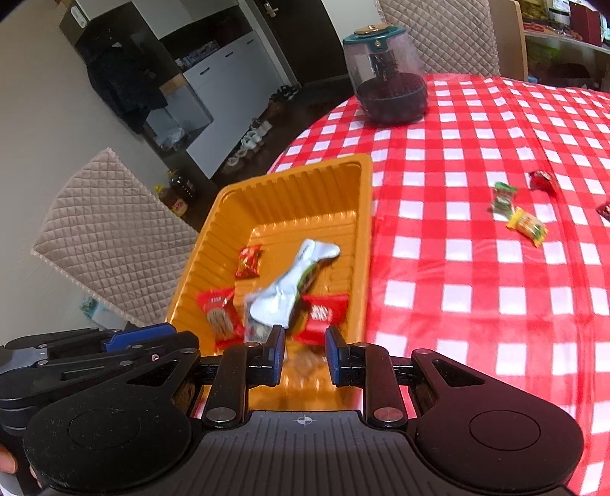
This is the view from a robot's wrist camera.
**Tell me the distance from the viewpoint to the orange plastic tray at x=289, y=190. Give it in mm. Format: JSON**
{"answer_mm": 359}

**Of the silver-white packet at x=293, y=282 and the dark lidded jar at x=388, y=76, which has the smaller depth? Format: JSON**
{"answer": "silver-white packet"}

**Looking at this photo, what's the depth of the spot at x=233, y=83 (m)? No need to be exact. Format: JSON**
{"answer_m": 2.14}

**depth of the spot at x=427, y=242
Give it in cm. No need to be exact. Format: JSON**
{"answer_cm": 28}

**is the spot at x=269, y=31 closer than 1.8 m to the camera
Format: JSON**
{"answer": false}

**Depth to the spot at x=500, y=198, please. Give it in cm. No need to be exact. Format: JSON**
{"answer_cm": 26}

